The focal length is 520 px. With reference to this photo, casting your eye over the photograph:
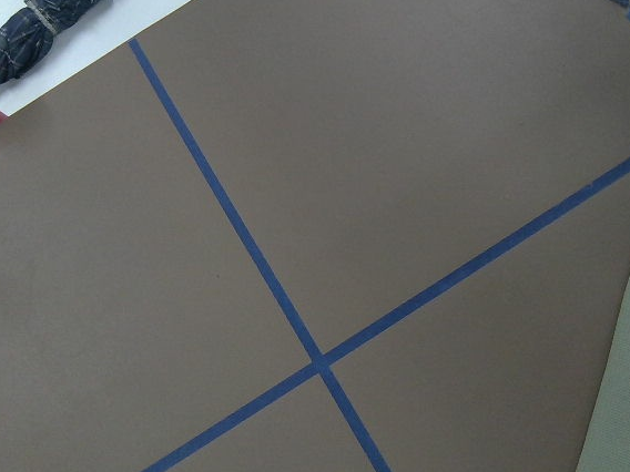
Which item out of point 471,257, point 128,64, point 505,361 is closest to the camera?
point 505,361

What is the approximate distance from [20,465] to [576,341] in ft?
1.54

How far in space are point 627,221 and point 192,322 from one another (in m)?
0.37

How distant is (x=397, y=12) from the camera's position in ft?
1.66

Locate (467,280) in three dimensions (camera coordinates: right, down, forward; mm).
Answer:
(125, 37, 424)

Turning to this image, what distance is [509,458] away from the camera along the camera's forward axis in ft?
1.26

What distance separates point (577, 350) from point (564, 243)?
85mm

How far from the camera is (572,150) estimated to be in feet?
1.44

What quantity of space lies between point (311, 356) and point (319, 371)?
1.4 cm

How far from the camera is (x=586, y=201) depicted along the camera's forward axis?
425 millimetres

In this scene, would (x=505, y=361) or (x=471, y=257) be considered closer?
(x=505, y=361)

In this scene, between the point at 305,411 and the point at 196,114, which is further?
the point at 196,114

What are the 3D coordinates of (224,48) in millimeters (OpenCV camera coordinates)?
(-93, -195, 530)

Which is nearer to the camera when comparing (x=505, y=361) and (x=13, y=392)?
(x=505, y=361)

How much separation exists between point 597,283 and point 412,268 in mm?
143

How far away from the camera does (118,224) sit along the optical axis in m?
0.49

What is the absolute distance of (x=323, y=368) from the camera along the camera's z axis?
42.3 centimetres

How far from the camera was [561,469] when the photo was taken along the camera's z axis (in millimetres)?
376

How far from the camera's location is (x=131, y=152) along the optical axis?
51.4 centimetres

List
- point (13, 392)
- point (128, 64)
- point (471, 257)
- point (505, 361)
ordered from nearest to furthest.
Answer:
1. point (505, 361)
2. point (471, 257)
3. point (13, 392)
4. point (128, 64)

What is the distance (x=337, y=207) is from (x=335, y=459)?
0.679 ft

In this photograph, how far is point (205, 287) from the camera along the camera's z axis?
0.46 m

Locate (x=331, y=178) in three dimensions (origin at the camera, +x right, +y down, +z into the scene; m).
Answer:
(0.015, -0.052, 0.469)
